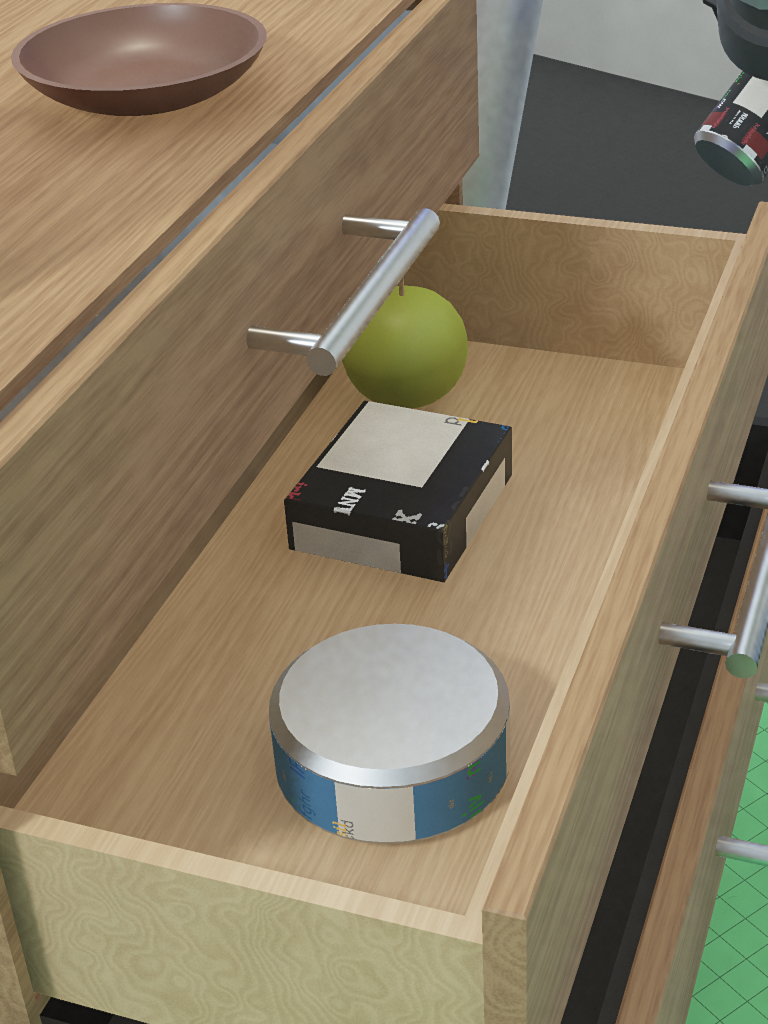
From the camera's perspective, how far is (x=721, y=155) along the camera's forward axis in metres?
1.055

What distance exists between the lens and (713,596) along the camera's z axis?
82.9 cm

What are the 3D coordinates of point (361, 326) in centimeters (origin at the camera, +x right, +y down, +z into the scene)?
(-0.8, -6.4, 57.3)

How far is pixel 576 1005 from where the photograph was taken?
628 millimetres

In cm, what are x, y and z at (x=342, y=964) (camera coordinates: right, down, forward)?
(-1.2, 12.7, 46.4)

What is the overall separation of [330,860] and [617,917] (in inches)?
6.17

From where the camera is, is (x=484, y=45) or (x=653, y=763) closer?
(x=653, y=763)

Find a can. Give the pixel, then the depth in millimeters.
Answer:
(390,733), 562 millimeters

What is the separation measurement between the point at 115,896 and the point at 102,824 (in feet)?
0.333

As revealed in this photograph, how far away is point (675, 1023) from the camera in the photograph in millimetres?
580

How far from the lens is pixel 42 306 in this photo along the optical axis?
0.486 m

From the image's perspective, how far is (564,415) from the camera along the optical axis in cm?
79.0

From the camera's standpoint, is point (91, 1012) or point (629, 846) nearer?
point (91, 1012)

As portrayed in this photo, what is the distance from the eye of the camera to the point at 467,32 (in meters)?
0.755

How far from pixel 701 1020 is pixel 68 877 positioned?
14.77 inches

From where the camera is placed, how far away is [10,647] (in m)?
0.449

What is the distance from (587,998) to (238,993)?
0.192m

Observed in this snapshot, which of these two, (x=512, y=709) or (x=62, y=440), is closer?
(x=62, y=440)
